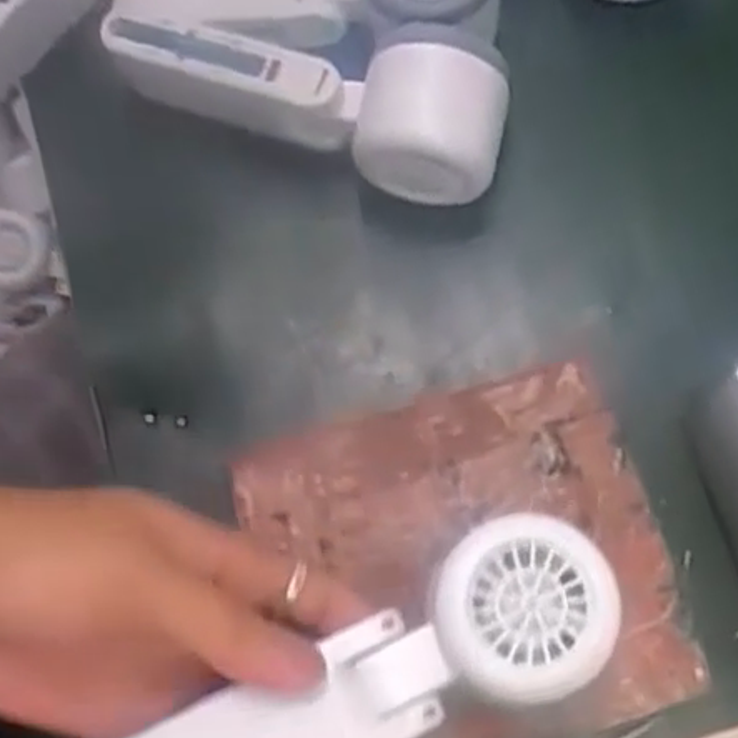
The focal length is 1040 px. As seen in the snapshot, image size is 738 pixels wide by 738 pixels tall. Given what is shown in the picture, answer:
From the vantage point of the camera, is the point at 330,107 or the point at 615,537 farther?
the point at 330,107

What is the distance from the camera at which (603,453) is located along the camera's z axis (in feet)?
1.21

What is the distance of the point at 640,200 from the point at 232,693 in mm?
347

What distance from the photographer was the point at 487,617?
0.31 meters

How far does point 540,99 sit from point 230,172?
0.16m

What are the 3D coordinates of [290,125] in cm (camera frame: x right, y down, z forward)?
(-3.2, -10.0, 43.2)

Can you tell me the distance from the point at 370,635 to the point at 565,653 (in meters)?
0.06

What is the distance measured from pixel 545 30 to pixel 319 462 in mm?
229

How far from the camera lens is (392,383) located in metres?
0.42

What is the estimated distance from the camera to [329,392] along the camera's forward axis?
42.5 centimetres

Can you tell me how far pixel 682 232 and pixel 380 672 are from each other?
324 millimetres

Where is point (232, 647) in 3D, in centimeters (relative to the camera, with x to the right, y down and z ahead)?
(-4.0, 8.1, 30.2)

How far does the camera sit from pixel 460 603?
12.19 inches

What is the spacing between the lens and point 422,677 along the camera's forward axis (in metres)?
0.32

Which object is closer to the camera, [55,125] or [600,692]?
[600,692]

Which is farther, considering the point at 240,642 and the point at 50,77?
the point at 50,77

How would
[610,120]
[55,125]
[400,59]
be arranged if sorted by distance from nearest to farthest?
[400,59]
[55,125]
[610,120]

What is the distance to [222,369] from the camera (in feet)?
1.43

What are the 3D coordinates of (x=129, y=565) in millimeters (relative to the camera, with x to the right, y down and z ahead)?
(-67, 55, 292)

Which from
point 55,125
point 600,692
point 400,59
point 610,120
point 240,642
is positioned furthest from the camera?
point 610,120

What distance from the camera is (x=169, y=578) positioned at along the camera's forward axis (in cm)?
29.8

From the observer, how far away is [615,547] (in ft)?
1.19

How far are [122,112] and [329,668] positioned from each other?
0.25 meters
